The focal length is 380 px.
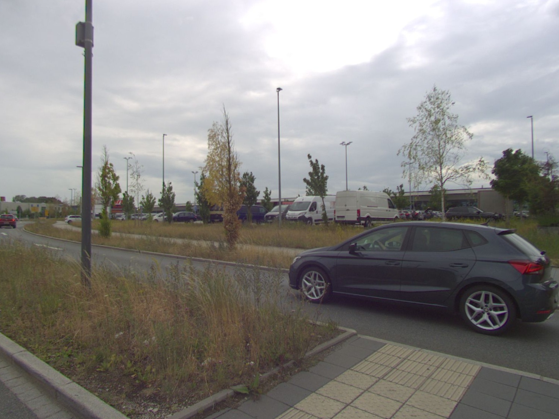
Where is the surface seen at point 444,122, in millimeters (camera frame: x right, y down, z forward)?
(6708, -3471, 16070)

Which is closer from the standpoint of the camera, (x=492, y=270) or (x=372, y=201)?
(x=492, y=270)

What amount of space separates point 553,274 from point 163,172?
42.9 meters

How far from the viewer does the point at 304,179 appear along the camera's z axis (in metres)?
24.8

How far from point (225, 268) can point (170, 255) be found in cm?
384

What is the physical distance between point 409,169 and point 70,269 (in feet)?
47.7

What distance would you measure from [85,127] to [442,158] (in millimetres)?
14544

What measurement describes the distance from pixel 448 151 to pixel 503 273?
12.8m

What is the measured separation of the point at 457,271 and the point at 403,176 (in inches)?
507

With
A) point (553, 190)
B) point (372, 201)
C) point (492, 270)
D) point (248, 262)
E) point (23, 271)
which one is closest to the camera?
point (492, 270)

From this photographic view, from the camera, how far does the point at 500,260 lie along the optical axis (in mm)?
5075

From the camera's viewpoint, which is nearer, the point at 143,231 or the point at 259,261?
the point at 259,261

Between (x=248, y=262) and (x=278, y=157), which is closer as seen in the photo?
(x=248, y=262)

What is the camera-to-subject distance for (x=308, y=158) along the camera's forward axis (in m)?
24.2

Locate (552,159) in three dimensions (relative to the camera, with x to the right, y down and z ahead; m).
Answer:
(13.95, -2.50, 20.76)

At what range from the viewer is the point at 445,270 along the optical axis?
17.5ft

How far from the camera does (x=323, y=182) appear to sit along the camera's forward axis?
24375mm

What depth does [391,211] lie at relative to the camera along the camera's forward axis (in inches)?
1132

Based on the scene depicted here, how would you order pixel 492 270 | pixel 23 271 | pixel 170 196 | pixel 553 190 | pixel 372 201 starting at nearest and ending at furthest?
pixel 492 270 → pixel 23 271 → pixel 553 190 → pixel 372 201 → pixel 170 196

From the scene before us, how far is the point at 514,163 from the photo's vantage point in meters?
29.2

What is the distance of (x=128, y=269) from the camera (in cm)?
1019

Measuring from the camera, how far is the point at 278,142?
95.6 ft

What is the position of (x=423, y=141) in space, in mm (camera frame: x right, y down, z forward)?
(6200, -2874, 17049)
